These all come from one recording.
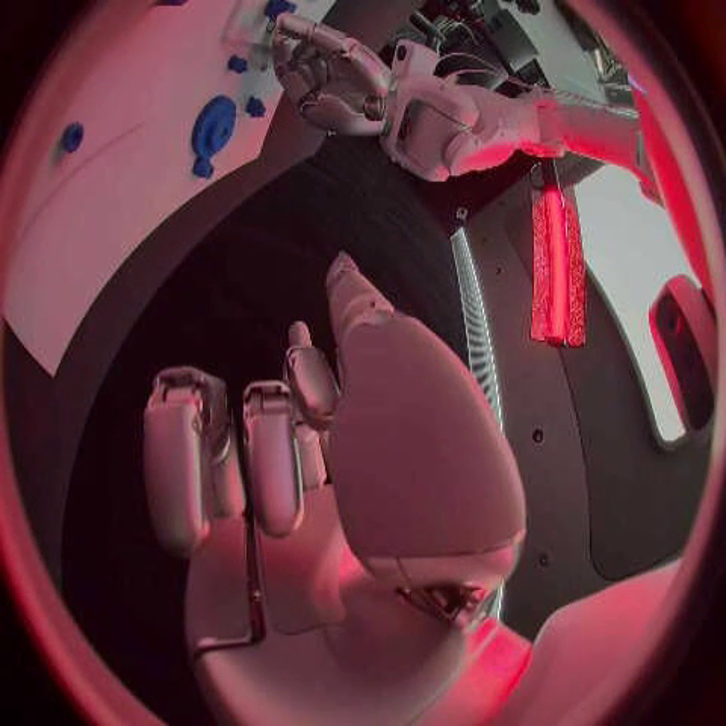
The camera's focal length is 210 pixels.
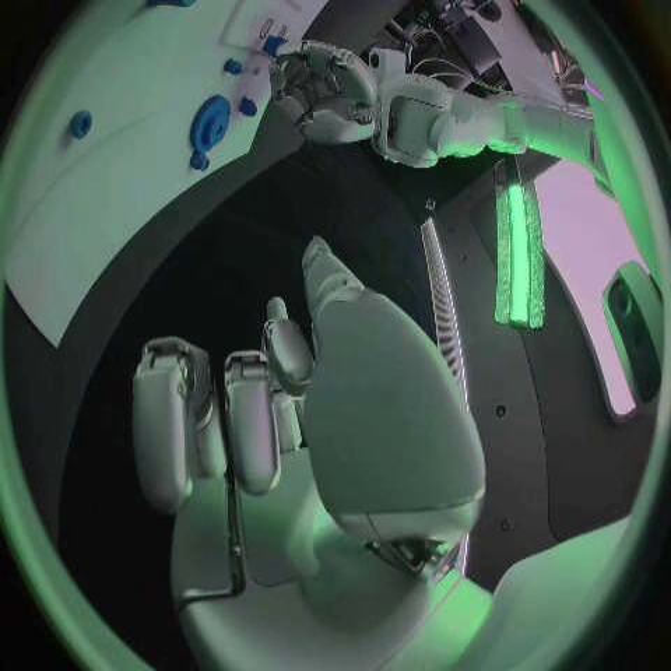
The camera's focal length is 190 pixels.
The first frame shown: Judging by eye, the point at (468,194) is 7 feet from the camera.
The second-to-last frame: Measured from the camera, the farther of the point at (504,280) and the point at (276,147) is the point at (504,280).
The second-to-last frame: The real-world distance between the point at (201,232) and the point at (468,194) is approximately 10 feet.
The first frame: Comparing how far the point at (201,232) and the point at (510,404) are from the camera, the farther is the point at (510,404).
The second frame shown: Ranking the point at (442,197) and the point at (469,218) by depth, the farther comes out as the point at (442,197).
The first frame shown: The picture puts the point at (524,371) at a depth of 4 feet.
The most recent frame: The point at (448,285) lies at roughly 6 feet from the camera.
